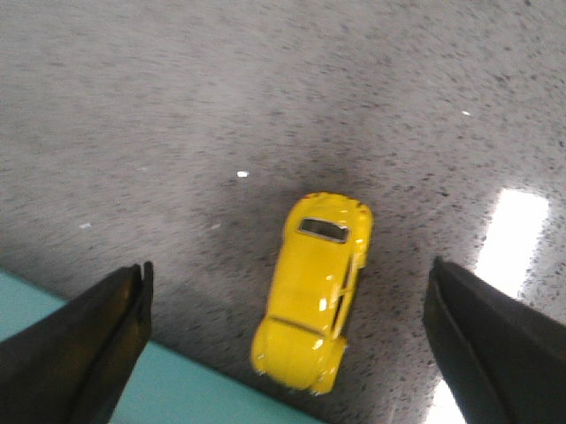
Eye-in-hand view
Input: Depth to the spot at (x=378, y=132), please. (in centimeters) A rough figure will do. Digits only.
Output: 25
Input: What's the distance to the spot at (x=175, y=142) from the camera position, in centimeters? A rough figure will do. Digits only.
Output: 28
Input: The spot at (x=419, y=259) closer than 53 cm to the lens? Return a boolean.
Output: True
